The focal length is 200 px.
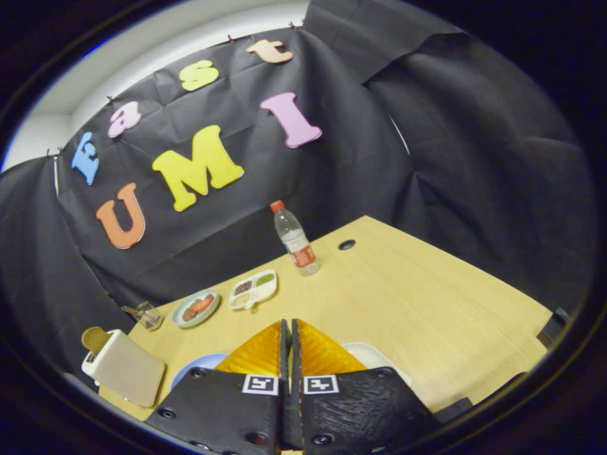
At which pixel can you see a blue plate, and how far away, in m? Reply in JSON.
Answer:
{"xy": [200, 362], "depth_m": 0.283}

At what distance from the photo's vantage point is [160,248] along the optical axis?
777 mm

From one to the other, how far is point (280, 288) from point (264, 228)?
387 millimetres

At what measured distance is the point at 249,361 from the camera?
0.263 ft

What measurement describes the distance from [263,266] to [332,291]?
1.190 feet

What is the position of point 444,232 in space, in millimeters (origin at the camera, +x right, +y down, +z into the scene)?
(686, 23, 818)

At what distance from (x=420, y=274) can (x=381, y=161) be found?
2.237ft

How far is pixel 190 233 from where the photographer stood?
80.2 cm

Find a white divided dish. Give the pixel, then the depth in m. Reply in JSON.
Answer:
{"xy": [253, 289], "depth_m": 0.569}

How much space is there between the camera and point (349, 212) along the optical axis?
92.2 centimetres

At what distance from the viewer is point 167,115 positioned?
2.153 ft

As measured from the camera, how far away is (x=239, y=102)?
0.72 m

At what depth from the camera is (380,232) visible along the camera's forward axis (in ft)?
1.97

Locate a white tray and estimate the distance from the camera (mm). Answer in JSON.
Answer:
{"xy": [374, 360], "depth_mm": 207}

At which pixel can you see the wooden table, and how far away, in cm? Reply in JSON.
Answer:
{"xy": [392, 297], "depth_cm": 33.5}

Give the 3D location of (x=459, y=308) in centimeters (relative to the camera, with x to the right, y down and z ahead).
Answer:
(25.1, 14.5, 22.4)

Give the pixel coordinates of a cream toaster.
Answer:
[124, 370]

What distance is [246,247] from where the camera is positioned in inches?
33.86

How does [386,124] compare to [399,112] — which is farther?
[386,124]

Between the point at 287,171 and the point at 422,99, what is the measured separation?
2.176 ft

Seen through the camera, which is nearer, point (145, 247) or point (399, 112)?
point (399, 112)

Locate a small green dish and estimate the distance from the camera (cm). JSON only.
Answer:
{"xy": [195, 307], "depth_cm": 55.9}

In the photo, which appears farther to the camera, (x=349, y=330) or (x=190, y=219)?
(x=190, y=219)
